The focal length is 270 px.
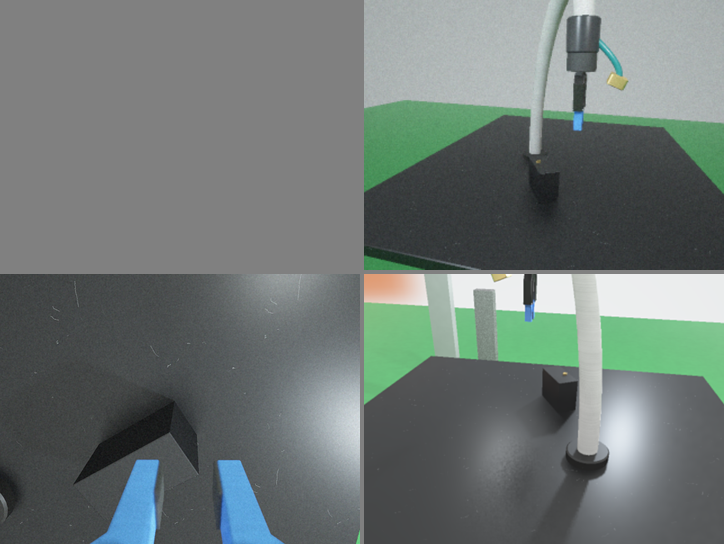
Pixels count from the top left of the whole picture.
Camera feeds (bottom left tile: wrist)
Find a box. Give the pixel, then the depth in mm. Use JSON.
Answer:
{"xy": [139, 443], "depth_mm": 265}

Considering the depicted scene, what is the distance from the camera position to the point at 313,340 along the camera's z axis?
11.56 inches

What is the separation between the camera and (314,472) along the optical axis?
0.354 metres

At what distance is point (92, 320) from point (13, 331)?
8.9 cm

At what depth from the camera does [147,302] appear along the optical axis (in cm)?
28.6

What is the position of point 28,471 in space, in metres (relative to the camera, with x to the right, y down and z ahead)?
(-0.203, 0.083, 0.368)

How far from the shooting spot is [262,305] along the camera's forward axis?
0.283 metres

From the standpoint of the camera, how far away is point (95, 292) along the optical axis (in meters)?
0.284

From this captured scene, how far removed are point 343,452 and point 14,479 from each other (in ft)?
1.425

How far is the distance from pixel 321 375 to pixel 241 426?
106 millimetres

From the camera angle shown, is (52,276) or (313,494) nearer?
(52,276)

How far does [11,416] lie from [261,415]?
12.04 inches

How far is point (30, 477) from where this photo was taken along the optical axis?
0.372m

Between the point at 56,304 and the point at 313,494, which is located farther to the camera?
the point at 313,494

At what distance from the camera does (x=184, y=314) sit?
0.289 meters

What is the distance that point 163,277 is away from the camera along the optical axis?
0.908 ft

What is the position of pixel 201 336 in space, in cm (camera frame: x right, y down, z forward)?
(2.3, -7.9, 29.6)

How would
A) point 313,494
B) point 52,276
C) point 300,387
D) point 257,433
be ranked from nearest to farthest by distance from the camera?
point 52,276
point 300,387
point 257,433
point 313,494
